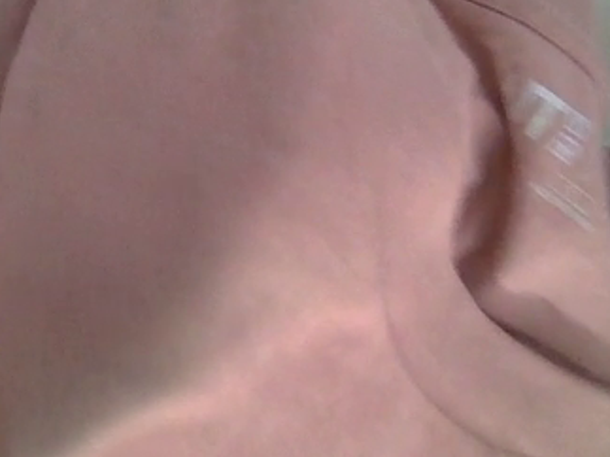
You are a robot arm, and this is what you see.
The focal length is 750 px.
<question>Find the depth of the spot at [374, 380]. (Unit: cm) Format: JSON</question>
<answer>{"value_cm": 15.6}</answer>
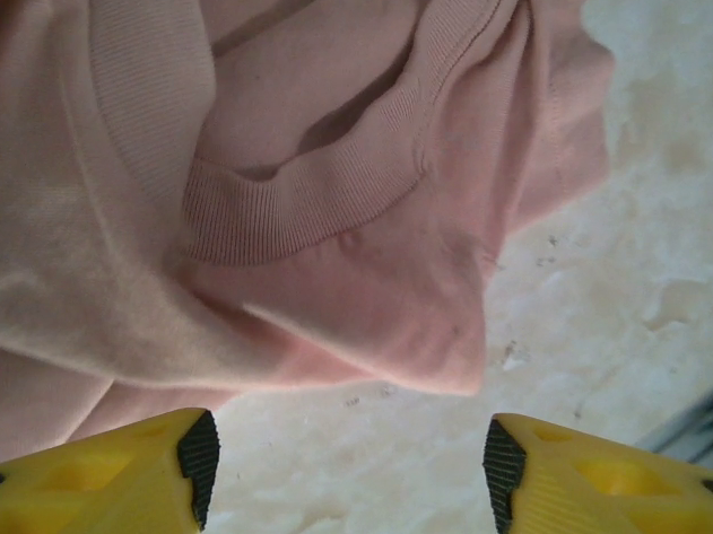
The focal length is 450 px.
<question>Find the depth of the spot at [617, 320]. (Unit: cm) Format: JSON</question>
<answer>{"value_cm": 22.7}</answer>
